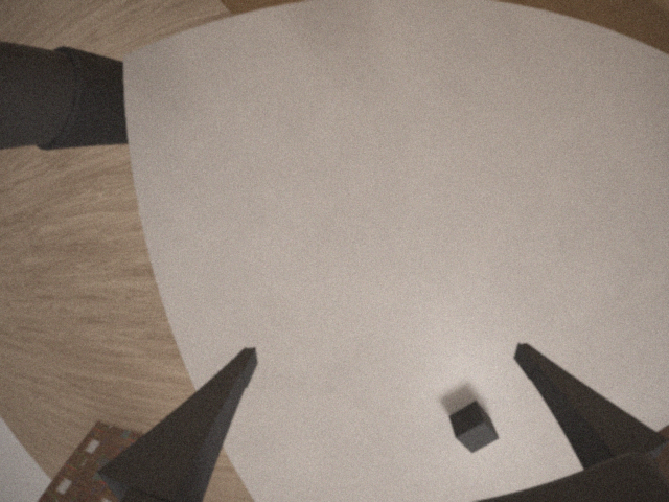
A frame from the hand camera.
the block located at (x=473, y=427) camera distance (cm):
21.7
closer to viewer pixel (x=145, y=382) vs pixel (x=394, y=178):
pixel (x=394, y=178)
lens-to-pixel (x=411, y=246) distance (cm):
20.0
